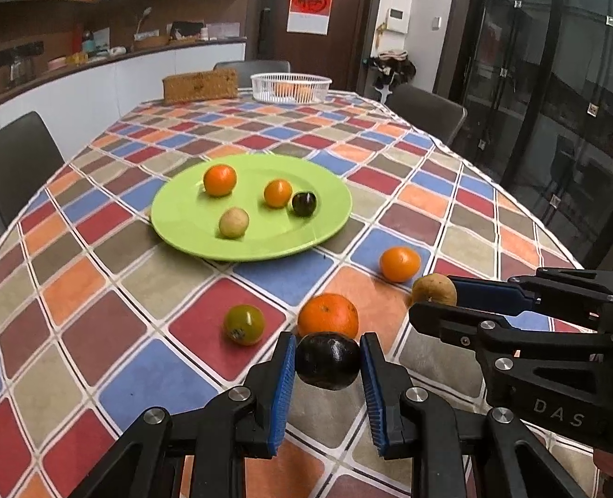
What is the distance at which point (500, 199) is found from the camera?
1.380 ft

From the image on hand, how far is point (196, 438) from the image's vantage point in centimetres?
6.1

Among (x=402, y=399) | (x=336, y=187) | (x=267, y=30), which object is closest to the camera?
(x=402, y=399)

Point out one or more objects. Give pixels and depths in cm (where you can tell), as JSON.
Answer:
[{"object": "glass cabinet", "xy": [564, 66]}, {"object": "dark purple fruit", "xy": [328, 360], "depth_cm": 10.5}, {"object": "green plate", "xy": [180, 226], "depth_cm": 26.2}]

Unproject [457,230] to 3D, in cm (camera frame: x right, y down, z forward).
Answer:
(18.6, -2.6, 32.2)

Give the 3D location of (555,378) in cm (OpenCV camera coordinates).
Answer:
(8.8, 4.5, 6.6)

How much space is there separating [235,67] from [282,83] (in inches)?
22.39

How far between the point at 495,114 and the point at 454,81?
1.351 feet

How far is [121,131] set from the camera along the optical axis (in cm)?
58.7

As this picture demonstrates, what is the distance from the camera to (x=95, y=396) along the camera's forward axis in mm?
137

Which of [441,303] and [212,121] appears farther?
[212,121]

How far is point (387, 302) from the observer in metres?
0.225

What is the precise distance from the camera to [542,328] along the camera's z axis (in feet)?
0.680

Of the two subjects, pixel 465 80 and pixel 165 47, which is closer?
pixel 165 47

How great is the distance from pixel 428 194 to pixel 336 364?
13.77 inches

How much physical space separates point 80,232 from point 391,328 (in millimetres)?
354

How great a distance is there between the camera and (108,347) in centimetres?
16.8

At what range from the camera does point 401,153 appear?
0.515 m
